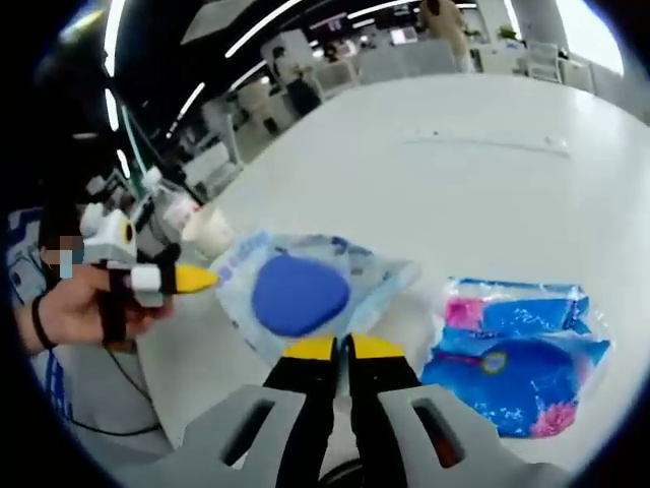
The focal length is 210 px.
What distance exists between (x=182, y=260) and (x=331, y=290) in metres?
0.392

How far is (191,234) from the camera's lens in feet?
0.789

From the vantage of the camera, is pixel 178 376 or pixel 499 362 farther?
pixel 178 376

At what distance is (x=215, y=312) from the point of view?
0.235 meters

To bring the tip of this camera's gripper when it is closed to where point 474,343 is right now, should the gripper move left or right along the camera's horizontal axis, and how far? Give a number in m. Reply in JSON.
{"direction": "right", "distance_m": 0.062}

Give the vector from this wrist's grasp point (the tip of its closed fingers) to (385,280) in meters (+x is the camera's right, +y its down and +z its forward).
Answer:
(0.025, -0.027, 0.020)

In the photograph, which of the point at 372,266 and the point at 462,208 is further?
the point at 462,208

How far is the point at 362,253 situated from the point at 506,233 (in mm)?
132

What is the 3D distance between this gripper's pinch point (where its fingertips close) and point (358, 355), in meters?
0.045

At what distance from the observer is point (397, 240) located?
7.66 inches

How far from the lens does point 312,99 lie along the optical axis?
2.767 metres

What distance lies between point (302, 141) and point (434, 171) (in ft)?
1.233

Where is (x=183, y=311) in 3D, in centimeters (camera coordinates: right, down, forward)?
(-23.6, 11.3, 26.8)

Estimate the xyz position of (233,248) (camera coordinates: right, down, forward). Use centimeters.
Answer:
(-11.7, 1.0, 23.5)

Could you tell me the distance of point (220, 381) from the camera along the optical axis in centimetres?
16.5

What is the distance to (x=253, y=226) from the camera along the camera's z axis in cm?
32.5

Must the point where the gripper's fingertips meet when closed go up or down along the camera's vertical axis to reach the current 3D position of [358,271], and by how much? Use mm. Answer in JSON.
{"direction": "up", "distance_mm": 31}

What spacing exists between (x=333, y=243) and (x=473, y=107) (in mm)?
406

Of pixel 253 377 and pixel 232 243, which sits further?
pixel 232 243

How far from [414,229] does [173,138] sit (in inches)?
193.67

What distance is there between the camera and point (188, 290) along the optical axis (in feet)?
0.570

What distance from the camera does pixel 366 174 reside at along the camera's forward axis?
0.936 ft

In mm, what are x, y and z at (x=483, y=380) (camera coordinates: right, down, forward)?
(89, 83, 84)

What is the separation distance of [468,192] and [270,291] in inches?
8.71

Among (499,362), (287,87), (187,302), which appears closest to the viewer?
(499,362)

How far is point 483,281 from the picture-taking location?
13.2 cm

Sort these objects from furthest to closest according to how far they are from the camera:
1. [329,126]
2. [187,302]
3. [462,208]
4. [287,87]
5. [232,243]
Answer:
[287,87], [329,126], [187,302], [232,243], [462,208]
